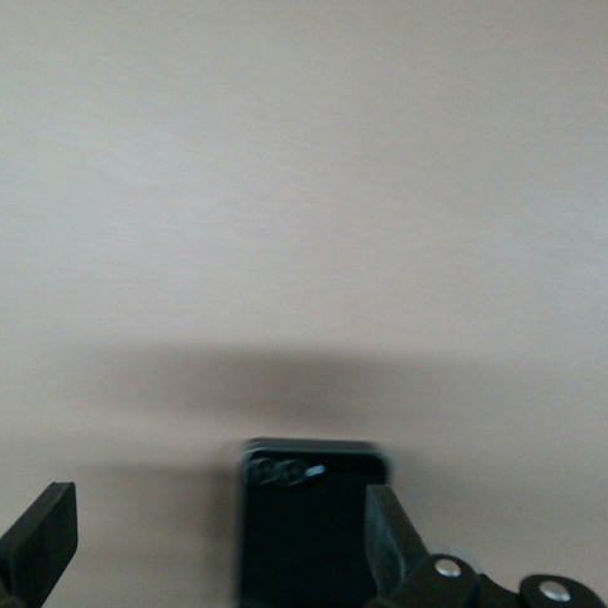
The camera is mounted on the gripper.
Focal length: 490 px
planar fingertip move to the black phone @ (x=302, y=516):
3.2 cm to the right / 3.6 cm down
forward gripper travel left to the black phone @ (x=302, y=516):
5.4 cm
